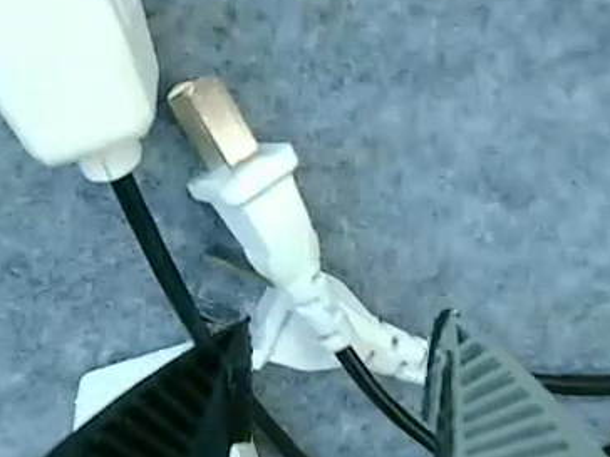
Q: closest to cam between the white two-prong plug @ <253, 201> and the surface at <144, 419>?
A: The surface at <144, 419>
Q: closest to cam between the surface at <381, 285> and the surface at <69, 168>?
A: The surface at <69, 168>
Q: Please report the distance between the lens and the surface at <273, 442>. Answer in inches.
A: 6.9 in
